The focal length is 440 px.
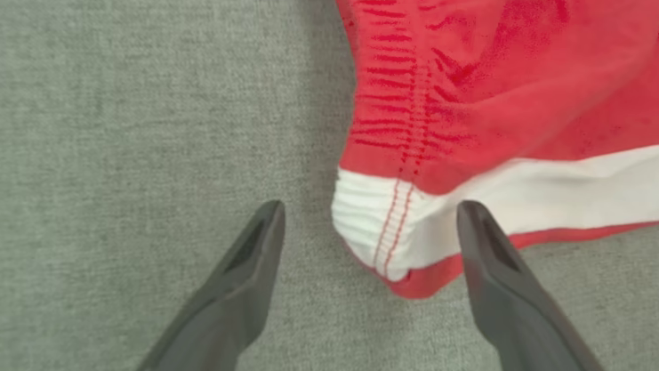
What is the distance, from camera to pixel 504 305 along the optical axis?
0.074 meters

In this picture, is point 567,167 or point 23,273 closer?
point 23,273

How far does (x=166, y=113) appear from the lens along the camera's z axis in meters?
0.116

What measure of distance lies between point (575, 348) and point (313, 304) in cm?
6.7

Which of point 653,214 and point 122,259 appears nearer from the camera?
point 122,259

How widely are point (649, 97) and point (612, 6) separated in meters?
0.036

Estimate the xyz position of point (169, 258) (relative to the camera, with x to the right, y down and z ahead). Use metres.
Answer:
(-0.040, 0.018, 0.111)

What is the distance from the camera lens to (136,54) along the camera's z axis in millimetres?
117

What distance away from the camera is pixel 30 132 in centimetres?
10.9

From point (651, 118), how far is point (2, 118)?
19.5 cm

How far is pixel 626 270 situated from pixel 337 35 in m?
0.123

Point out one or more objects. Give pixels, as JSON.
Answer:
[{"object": "gathered elastic waistband", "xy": [394, 83]}, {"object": "white band", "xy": [643, 173]}]

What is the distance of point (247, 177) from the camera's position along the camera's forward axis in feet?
0.380

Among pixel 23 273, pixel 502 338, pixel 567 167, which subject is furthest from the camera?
pixel 567 167

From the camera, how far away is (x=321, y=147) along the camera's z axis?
0.121m

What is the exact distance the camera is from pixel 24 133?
4.29 inches

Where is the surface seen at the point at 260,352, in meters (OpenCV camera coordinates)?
(-0.018, 0.043, 0.112)

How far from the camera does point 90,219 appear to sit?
4.31 inches
